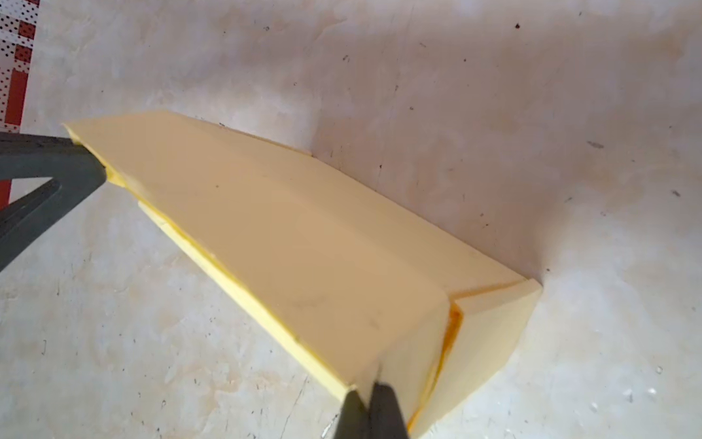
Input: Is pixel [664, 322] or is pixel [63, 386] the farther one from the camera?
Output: Pixel [63, 386]
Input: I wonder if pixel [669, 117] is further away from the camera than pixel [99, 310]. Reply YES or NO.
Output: NO
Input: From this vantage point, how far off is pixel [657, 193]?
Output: 17.4 cm
